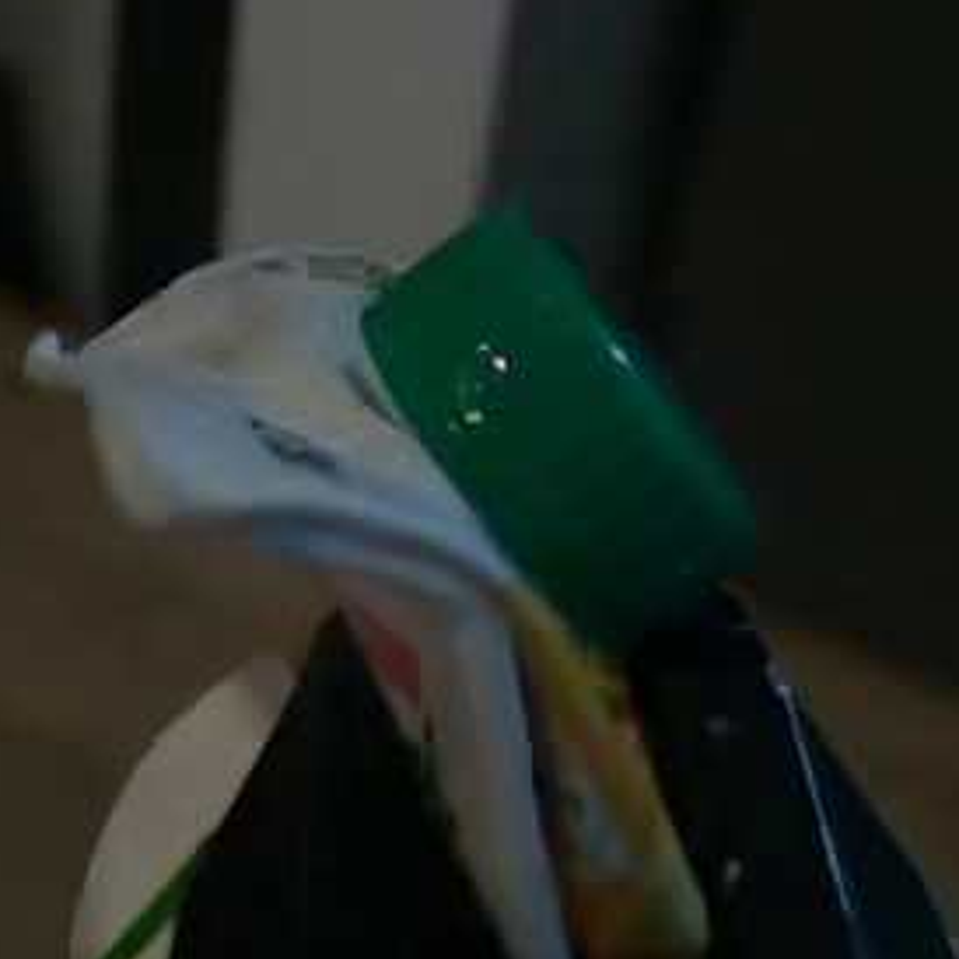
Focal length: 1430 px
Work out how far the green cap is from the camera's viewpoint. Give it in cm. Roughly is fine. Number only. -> 8
